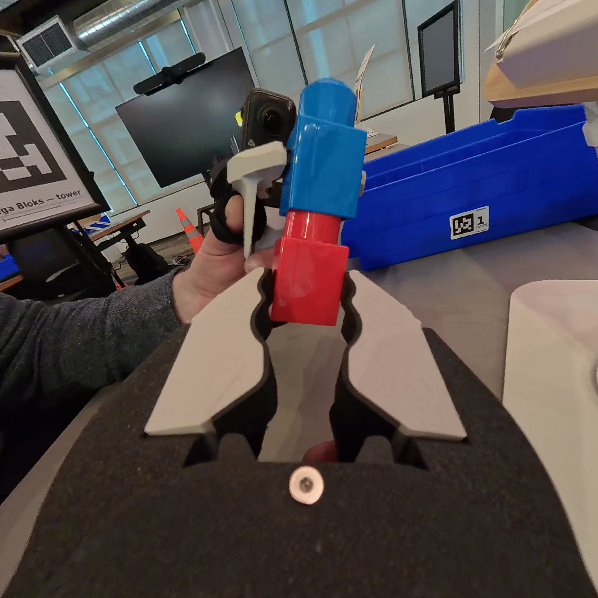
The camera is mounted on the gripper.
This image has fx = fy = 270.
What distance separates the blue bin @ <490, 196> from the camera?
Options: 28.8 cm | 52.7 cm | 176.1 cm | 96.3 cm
28.8 cm
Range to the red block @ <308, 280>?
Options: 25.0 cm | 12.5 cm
12.5 cm
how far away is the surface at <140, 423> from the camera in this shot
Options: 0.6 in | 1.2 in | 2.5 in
2.5 in
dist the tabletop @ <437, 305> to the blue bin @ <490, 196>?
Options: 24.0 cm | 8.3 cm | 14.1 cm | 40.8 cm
14.1 cm
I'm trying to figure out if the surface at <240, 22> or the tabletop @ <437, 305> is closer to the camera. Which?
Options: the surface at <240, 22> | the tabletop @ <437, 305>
the tabletop @ <437, 305>
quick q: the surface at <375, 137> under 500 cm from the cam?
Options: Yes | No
Yes
